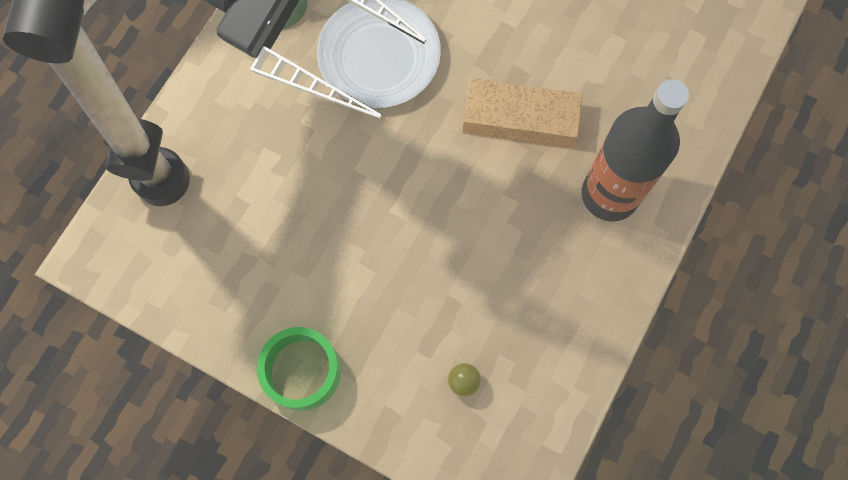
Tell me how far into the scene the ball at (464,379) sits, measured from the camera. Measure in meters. The ball at (464,379) lies at roughly 1.02 m from the camera.
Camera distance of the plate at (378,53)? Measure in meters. Relative to the camera, the plate at (378,53) sits at a depth of 1.17 m.
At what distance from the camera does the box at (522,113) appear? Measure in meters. The depth at the box at (522,113) is 1.11 m.
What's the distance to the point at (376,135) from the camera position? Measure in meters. The point at (376,135) has a depth from the camera of 1.15 m.
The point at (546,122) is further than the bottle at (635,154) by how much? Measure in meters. The point at (546,122) sits deeper in the scene than the bottle at (635,154), by 0.19 m.
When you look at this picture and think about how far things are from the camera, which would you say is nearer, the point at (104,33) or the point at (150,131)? Of the point at (104,33) and the point at (150,131), the lower depth value goes to the point at (150,131).
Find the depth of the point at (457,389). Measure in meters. The range from the camera to the point at (457,389) is 1.03 m.
